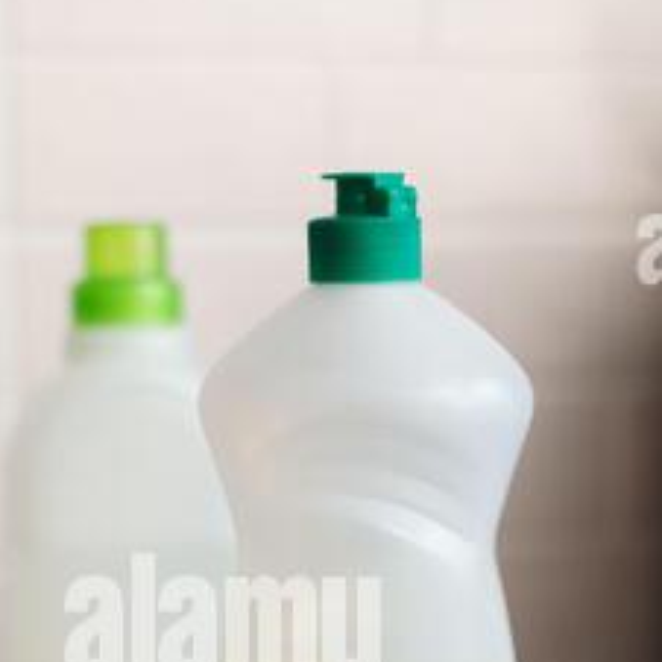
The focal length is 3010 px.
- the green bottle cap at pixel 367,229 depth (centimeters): 74
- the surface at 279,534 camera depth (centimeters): 76
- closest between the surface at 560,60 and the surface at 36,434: surface at 36,434
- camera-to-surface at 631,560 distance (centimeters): 117
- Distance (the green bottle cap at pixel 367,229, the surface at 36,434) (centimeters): 23
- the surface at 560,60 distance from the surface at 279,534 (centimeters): 42
